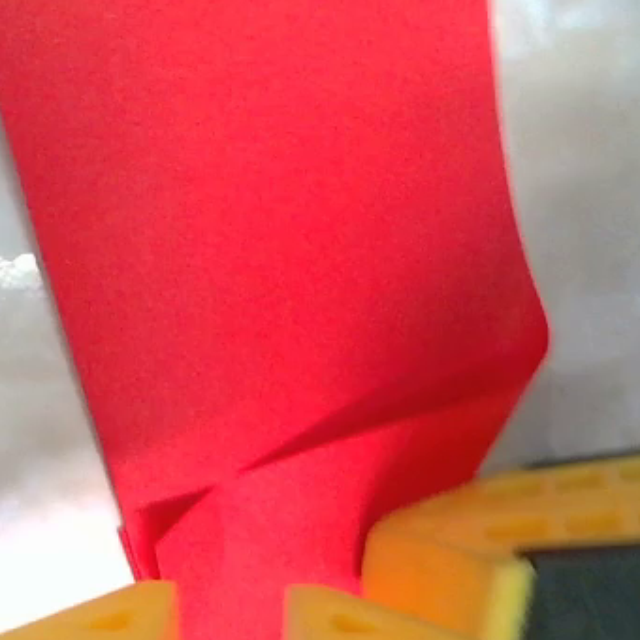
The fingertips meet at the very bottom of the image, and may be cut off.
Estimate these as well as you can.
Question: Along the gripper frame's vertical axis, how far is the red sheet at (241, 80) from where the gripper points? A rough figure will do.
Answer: up by 0.06m

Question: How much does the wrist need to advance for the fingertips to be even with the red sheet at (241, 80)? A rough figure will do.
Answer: 0.06m

